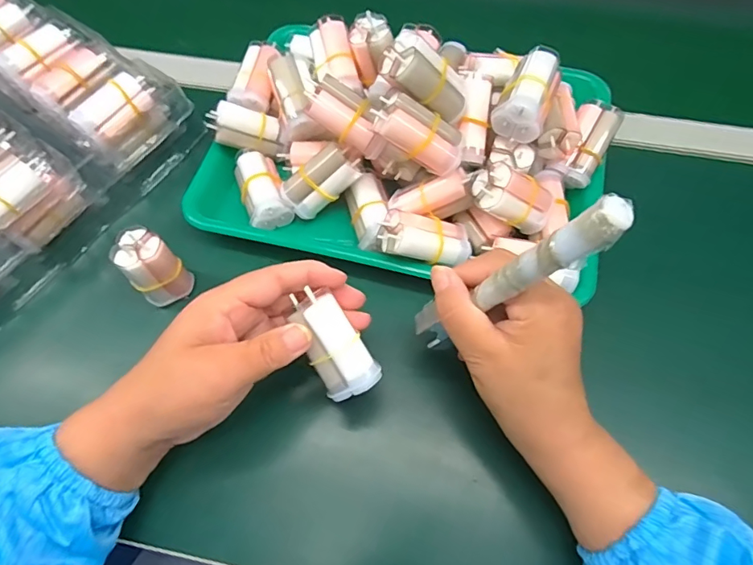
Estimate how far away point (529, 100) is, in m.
0.346
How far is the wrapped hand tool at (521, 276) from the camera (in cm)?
26.0
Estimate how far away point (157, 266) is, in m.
0.342
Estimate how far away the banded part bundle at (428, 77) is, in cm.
34.0
